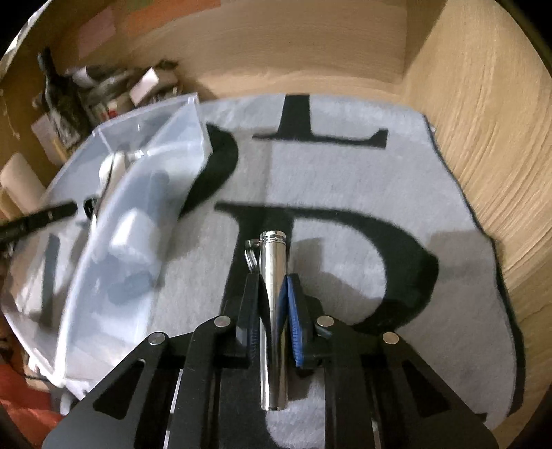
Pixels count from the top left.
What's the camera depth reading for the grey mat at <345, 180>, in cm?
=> 19
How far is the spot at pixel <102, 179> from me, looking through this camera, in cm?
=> 18
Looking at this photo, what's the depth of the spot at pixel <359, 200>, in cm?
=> 17
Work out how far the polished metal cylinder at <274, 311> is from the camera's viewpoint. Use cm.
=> 10
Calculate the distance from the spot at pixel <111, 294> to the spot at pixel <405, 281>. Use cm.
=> 23
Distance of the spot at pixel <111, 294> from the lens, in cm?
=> 14
